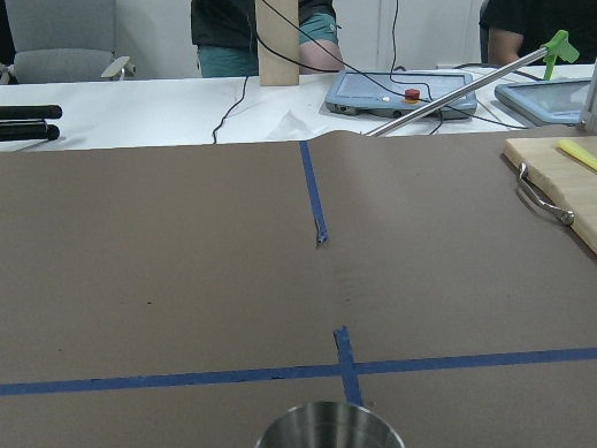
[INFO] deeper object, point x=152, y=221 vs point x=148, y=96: Point x=148, y=96.
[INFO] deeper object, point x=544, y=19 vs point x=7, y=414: Point x=544, y=19.
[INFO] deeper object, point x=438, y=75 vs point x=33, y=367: Point x=438, y=75.
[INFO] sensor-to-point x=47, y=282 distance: 44.1 cm.
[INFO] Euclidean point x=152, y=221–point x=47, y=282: 11.6 cm.
